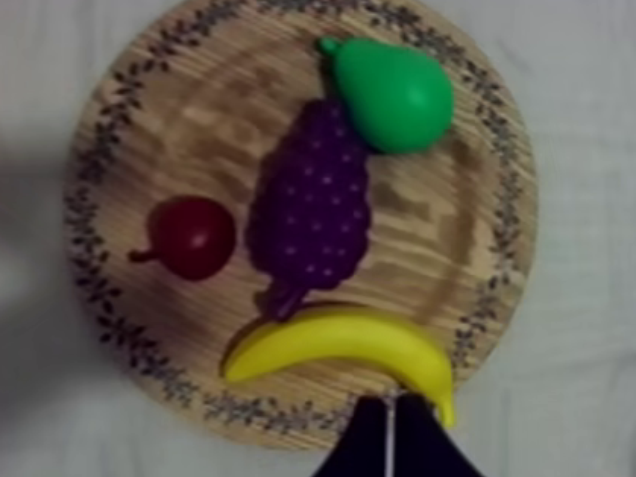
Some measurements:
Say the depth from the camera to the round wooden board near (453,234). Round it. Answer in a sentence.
In this image, the depth of the round wooden board near (453,234) is roughly 16 in.
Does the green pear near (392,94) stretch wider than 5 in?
No
